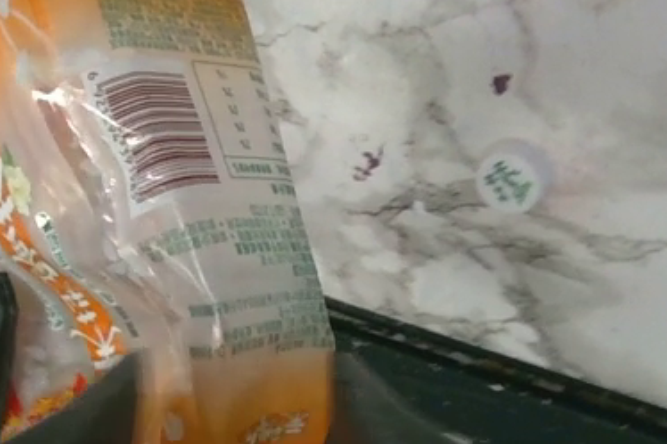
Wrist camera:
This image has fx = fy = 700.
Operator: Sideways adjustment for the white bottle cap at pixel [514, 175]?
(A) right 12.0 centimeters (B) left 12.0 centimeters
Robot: A
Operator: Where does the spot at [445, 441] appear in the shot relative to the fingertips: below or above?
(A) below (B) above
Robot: A
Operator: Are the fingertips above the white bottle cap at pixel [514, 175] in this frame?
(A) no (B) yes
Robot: A
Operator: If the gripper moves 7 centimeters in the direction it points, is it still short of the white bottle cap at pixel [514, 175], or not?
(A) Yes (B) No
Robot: A
